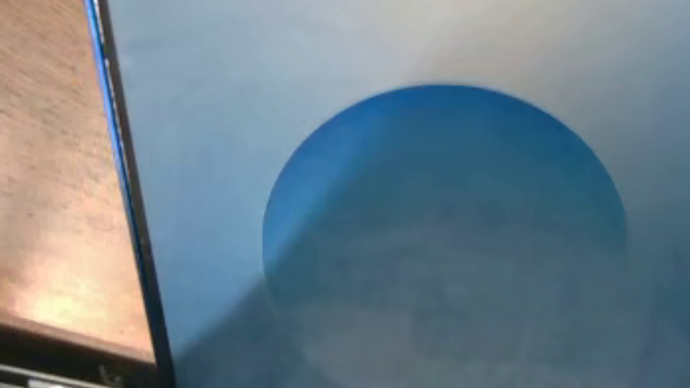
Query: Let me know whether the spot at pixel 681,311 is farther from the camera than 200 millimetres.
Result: No.
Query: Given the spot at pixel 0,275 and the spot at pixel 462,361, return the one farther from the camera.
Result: The spot at pixel 0,275.
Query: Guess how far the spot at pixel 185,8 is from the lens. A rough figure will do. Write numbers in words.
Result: Sixty-nine millimetres.
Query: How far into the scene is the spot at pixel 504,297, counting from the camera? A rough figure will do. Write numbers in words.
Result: Seventy-five millimetres.
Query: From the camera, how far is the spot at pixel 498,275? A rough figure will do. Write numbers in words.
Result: Seventy-four millimetres.
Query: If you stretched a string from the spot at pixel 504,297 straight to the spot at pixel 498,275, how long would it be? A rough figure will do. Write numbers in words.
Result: Three millimetres.
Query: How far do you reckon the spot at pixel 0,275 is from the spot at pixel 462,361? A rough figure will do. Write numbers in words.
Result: Three hundred forty-one millimetres.
